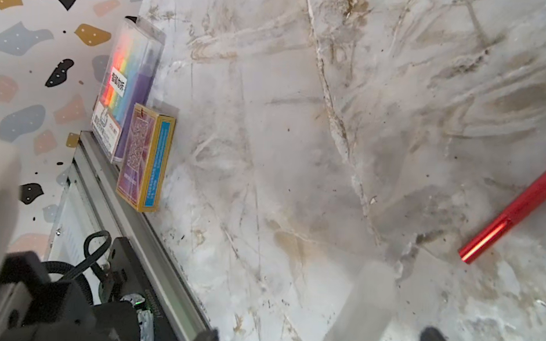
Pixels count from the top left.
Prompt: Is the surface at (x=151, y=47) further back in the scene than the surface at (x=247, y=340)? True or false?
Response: True.

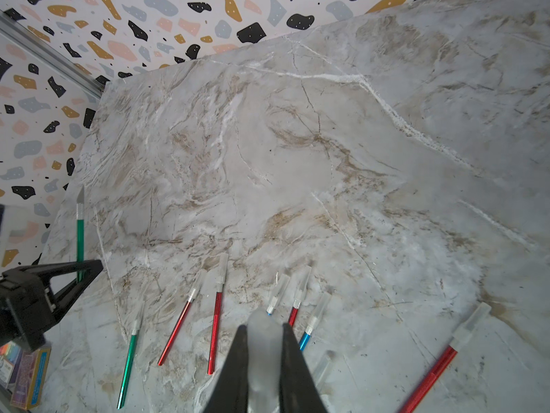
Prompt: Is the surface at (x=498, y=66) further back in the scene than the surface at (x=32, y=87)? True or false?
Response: False.

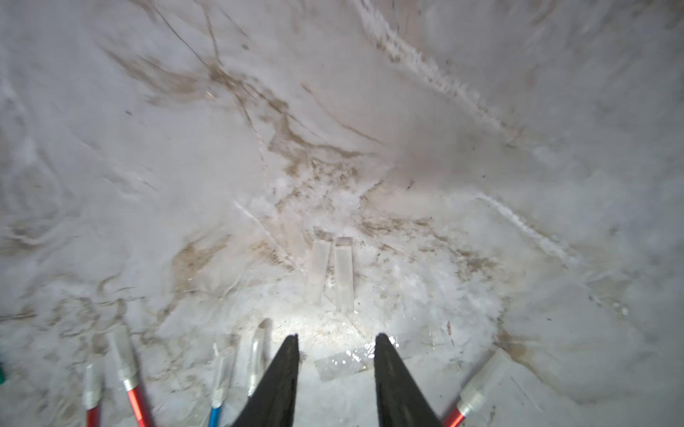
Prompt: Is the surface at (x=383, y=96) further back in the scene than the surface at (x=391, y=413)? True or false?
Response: True.

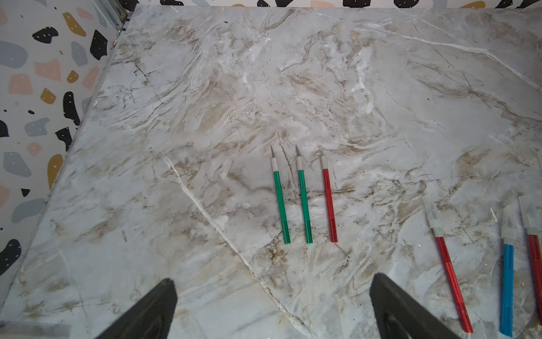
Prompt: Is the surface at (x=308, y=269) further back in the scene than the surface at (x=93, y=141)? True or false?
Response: False.

